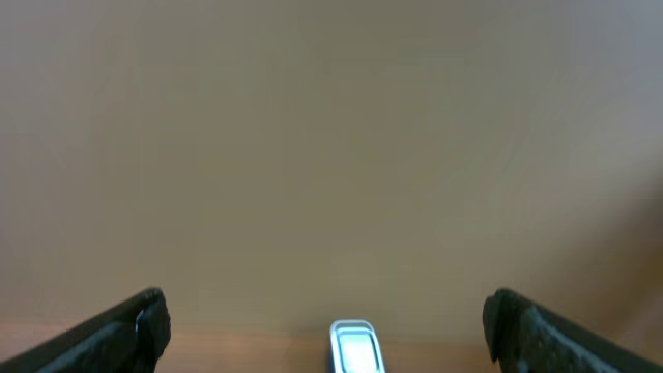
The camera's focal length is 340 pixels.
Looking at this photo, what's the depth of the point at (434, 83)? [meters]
0.465m.
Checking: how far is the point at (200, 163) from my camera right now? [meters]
0.476m.
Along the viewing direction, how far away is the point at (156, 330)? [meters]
0.090m.
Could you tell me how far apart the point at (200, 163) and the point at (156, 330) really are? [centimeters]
41.7cm.
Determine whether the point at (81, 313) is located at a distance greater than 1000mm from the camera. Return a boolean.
False
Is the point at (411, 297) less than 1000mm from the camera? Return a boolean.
True
